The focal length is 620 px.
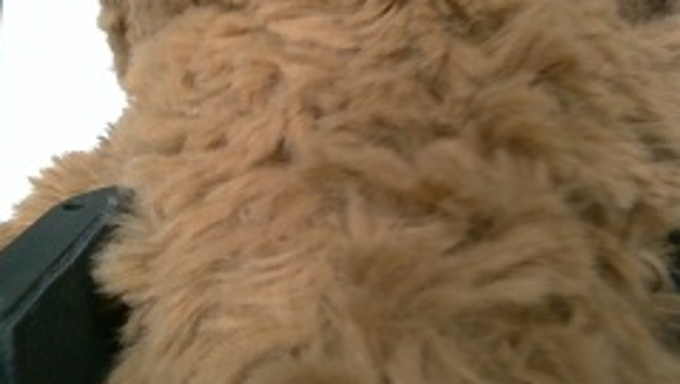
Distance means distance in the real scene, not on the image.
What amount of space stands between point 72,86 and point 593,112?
173 mm

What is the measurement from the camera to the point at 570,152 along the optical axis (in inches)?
3.08

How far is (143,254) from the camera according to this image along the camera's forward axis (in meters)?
0.076

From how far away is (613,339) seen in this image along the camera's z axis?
7.2 centimetres

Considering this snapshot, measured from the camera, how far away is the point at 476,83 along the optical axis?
0.260ft

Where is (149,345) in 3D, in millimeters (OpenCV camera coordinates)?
(-22, 18, 72)

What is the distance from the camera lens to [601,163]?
3.14 inches

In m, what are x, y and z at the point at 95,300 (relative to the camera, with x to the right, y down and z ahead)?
(-0.031, 0.014, 0.077)

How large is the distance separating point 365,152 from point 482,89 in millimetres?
17

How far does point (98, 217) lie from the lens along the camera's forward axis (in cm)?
8.3

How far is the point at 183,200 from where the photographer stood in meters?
0.078

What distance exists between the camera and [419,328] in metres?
0.070

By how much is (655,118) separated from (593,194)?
0.65 inches

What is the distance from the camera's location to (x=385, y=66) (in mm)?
80

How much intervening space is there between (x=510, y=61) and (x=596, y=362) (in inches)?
1.49

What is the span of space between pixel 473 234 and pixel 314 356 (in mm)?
24

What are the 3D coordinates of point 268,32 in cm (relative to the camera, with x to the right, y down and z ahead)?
(-1.0, -2.1, 8.2)

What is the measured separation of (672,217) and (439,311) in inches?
1.42
